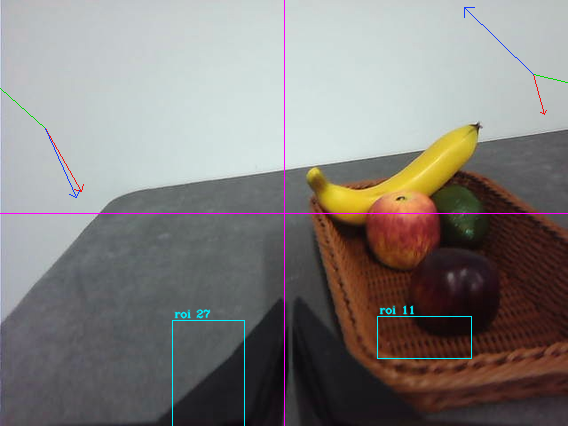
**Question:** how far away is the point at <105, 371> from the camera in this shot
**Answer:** Approx. 13.0 inches

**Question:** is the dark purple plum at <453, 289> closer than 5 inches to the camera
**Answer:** No

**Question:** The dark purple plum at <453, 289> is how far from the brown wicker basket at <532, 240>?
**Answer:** Approx. 4.5 inches

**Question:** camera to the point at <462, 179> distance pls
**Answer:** Approx. 18.0 inches

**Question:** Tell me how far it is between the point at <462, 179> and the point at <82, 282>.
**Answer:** Approx. 17.7 inches

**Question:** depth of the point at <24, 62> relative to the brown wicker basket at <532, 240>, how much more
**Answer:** Approx. 11.5 inches

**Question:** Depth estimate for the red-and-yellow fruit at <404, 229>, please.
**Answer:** Approx. 14.2 inches

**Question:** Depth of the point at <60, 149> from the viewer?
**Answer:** Approx. 27.5 inches

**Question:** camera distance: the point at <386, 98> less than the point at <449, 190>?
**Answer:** No

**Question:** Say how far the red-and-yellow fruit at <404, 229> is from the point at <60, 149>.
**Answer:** Approx. 24.1 inches

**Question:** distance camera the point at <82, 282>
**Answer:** Approx. 18.3 inches

